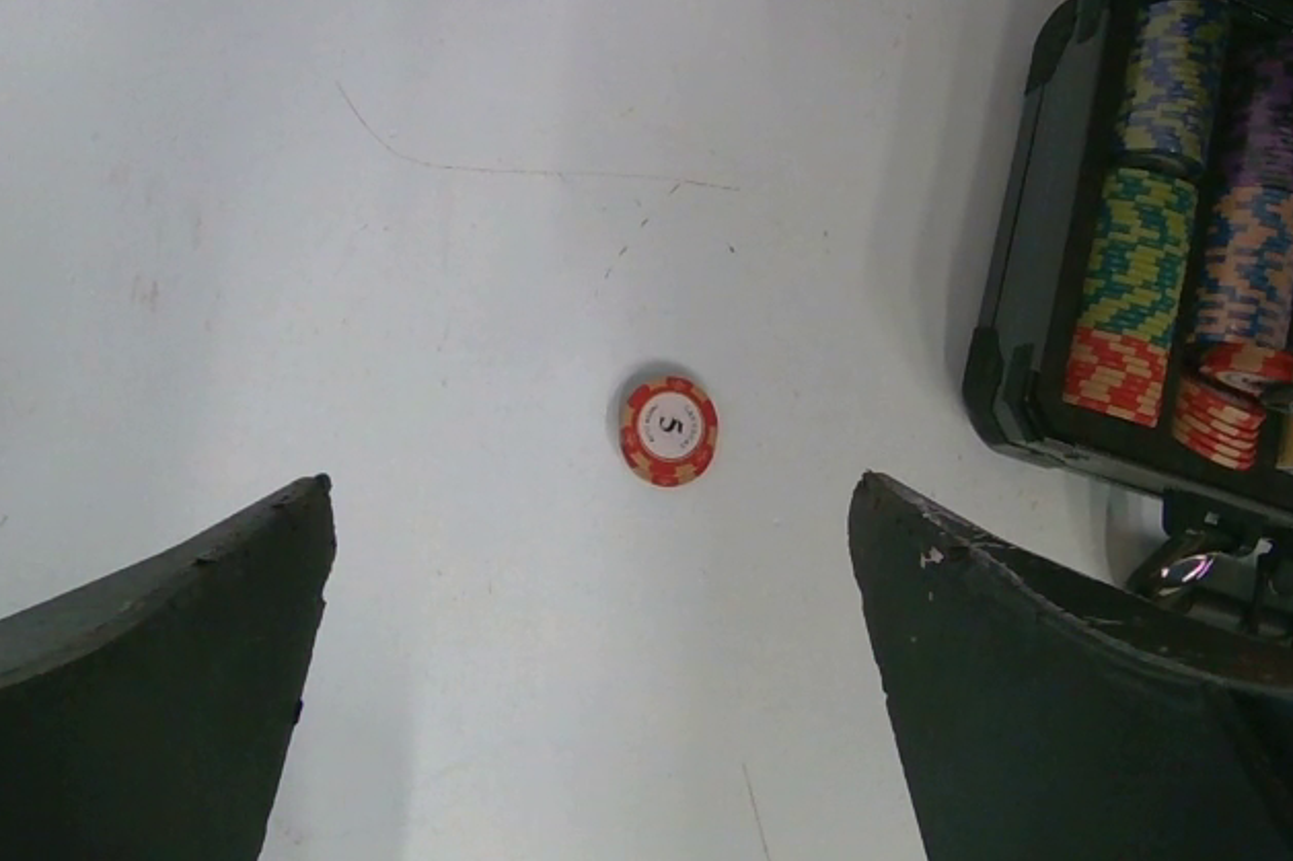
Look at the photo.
The red-white chip at (667,405) is approximately 0.039 m in width.
The z-distance from the camera to the red-white chip at (667,405) is 0.356 m.
